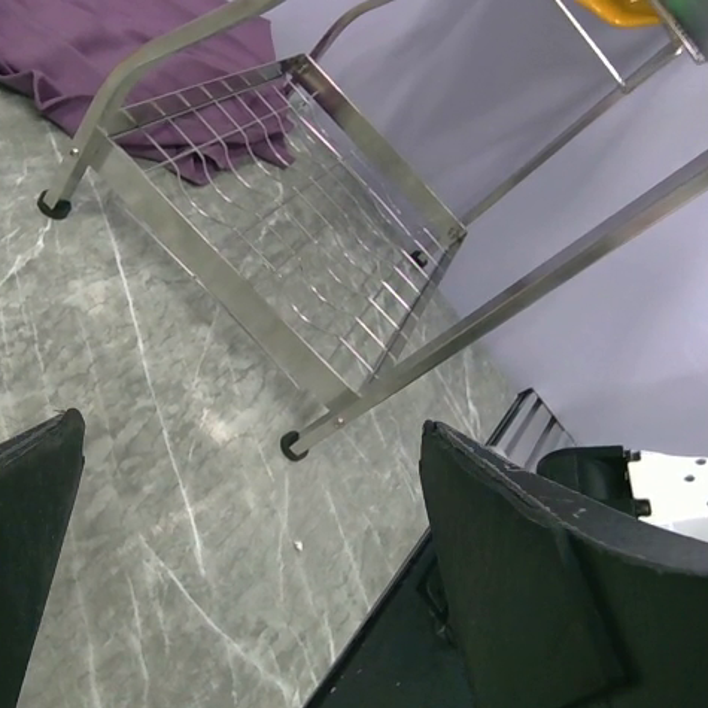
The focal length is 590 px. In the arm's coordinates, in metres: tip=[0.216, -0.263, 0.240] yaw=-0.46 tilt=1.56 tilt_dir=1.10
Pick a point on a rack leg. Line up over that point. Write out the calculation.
Rack leg: pixel (519, 294)
Spot straight below the gripper: (10, 618)
Error right in the picture: about 0.165 m
Error up in the picture: about 0.144 m
Picture right, in the arm's axes = (cos(yaw), sin(yaw)) = (cos(-0.46), sin(-0.46)) = (0.896, -0.444)
Picture up, in the arm's axes = (-sin(yaw), cos(yaw)) = (0.444, 0.896)
Move = error right * picture right + error up * picture up = 0.165 * (0.896, -0.444) + 0.144 * (0.444, 0.896) = (0.212, 0.056) m
New position = tip + move = (0.216, -0.263) + (0.212, 0.056) = (0.428, -0.207) m
Distance to move = sqrt(0.212^2 + 0.056^2) = 0.219 m
Lined up before moving (within 0.02 m)? 0.219 >= 0.02, so no
